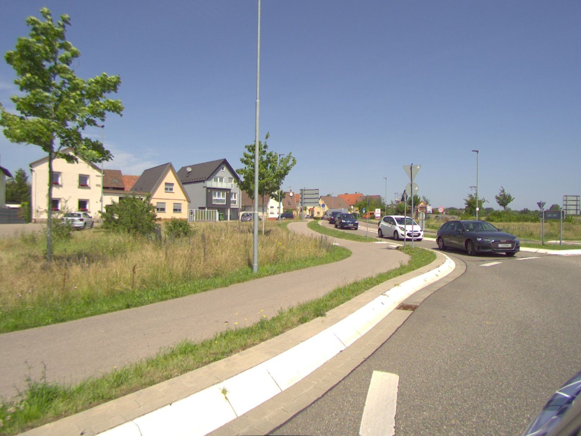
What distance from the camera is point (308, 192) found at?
64778 millimetres

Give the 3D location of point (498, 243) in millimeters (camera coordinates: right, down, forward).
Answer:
(8106, 974, 14369)

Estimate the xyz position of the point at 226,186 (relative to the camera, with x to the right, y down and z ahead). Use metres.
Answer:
(-11.54, -5.51, 64.29)

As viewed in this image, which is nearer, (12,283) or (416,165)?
(12,283)

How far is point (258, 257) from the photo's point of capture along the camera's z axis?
32.7 ft

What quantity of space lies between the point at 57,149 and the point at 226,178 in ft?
191

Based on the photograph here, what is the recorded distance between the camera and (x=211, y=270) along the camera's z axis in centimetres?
890

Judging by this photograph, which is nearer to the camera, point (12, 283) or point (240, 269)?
point (12, 283)

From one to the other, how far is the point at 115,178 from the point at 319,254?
51679 millimetres

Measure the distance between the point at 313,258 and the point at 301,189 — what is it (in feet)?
172

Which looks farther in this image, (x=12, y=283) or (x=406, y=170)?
(x=406, y=170)

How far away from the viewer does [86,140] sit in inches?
332

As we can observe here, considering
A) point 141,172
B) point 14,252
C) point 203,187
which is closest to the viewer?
point 14,252

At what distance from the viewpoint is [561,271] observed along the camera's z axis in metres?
10.4

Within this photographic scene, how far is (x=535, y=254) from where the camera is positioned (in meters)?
15.2

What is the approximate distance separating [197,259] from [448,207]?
1328 inches

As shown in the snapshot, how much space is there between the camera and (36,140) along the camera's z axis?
6565 millimetres

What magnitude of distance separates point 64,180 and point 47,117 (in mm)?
35504

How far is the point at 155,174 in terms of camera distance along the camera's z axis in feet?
167

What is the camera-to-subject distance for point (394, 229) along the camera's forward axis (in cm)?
2445

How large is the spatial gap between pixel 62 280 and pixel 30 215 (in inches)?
1420

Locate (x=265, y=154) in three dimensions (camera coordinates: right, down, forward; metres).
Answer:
(-1.59, -3.78, 22.40)

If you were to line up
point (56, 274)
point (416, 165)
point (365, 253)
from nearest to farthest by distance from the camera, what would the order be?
point (56, 274), point (365, 253), point (416, 165)
